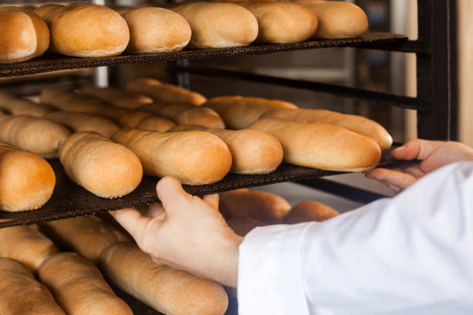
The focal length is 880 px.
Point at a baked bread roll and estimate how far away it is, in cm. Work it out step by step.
Position in the image: (337, 121)
Opposite edges: (264, 113), (391, 137)
Apparent size = √((391 − 264)² + (137 − 113)²) = 129 px
True size ≈ 18.1 cm
Depth = focal length × true size ÷ apparent size = 880 × 18.1 ÷ 129 = 123.5 cm
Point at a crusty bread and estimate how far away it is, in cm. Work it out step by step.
Position in the image: (322, 146)
Opposite edges: (250, 127), (379, 158)
Apparent size = √((379 − 250)² + (158 − 127)²) = 133 px
True size ≈ 17.4 cm
Depth = focal length × true size ÷ apparent size = 880 × 17.4 ÷ 133 = 115.1 cm
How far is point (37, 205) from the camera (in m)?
1.011
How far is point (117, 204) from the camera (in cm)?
101.5
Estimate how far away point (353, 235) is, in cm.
89.2
